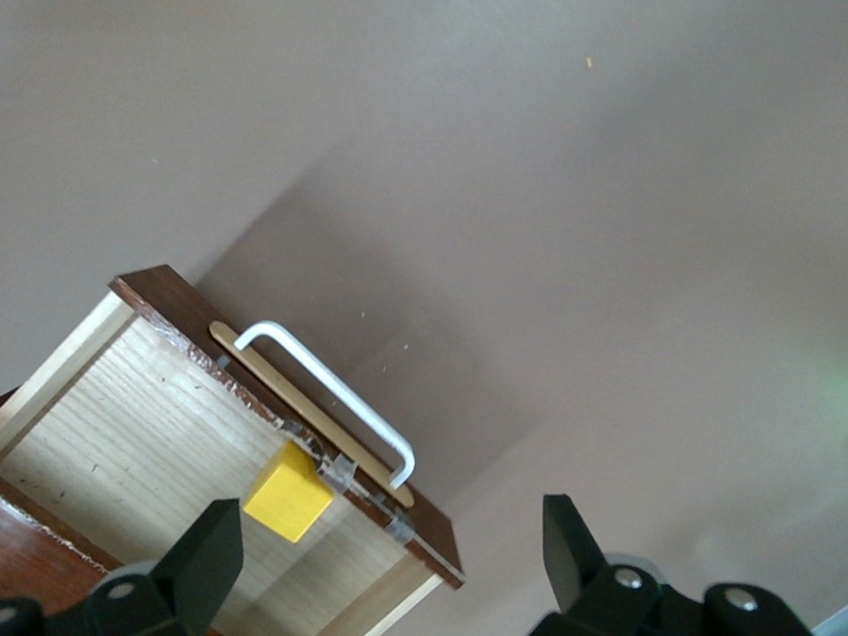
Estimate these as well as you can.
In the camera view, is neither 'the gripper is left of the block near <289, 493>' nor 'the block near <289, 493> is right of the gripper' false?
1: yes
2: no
2
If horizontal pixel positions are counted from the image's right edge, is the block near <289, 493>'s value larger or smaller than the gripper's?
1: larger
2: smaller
1
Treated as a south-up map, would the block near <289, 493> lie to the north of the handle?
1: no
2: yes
2
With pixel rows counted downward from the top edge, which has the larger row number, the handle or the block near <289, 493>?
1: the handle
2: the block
2
